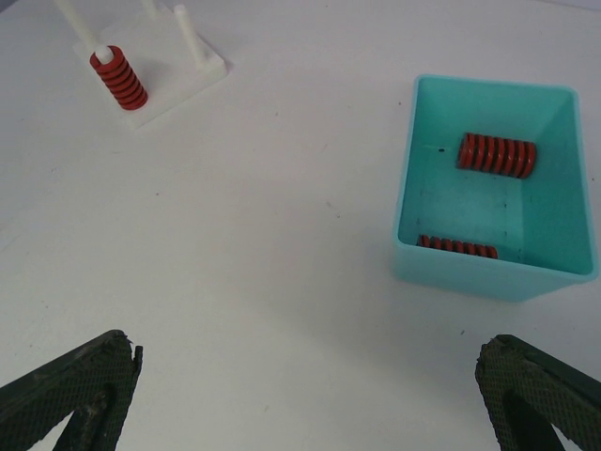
### Give me the depth of the surface at <89, 23>. (Unit: centimetres) Number only.
48.4

### Farther one, the teal bin @ <489, 272> or the surface at <62, 250>?
surface at <62, 250>

### I'm trying to figure out if the surface at <44, 32> or the peg stand @ <203, 66> is closer to the camera. Which?
peg stand @ <203, 66>

